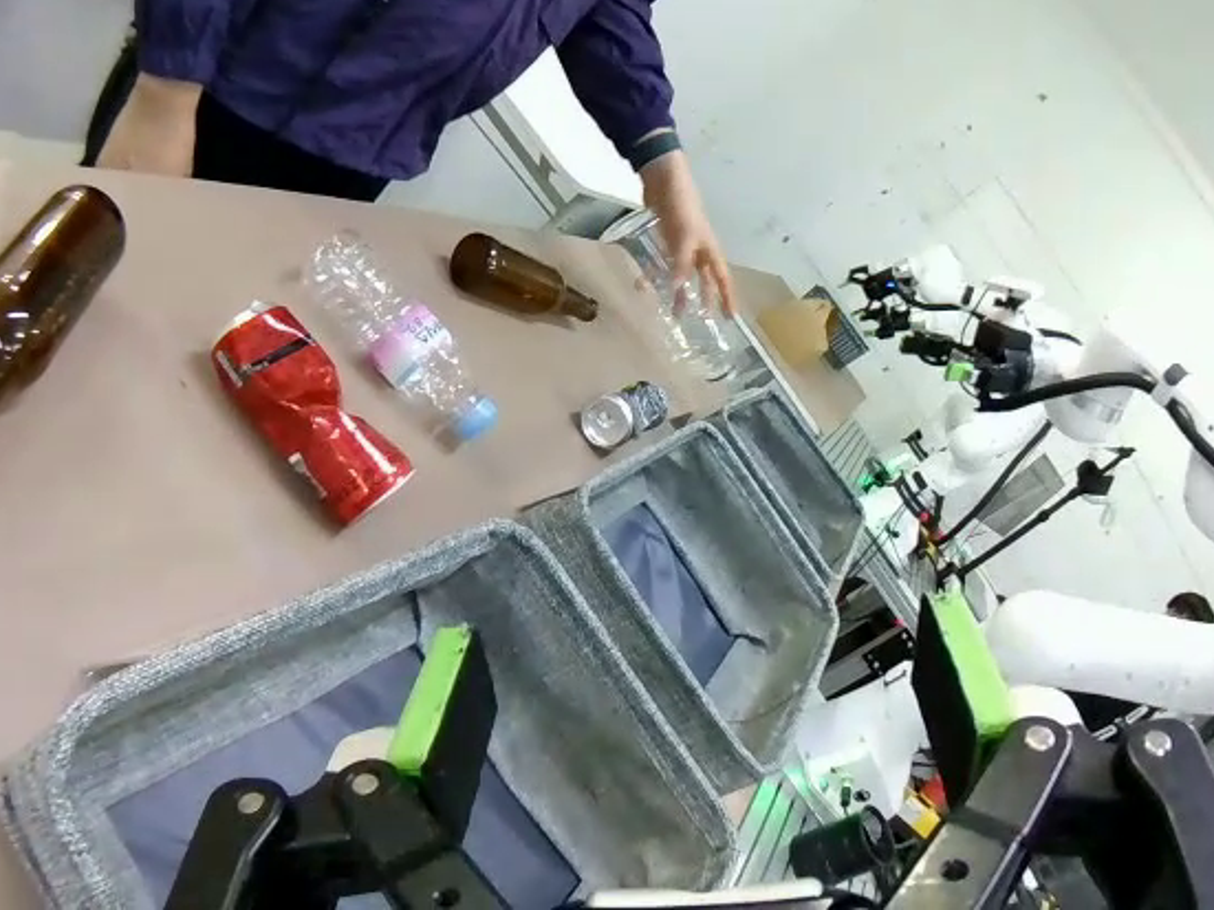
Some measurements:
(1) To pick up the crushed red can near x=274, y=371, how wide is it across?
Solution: 50 millimeters.
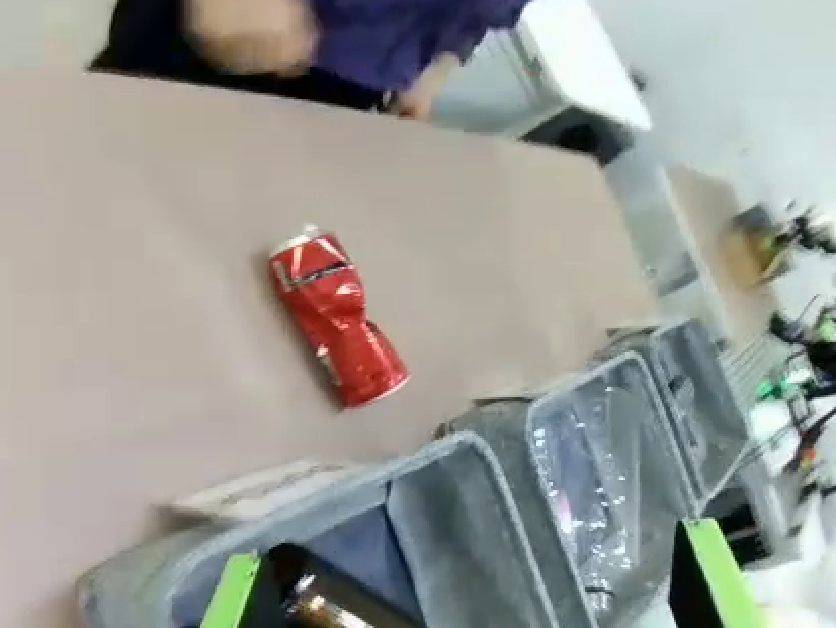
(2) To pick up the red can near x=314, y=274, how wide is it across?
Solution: 49 millimeters.
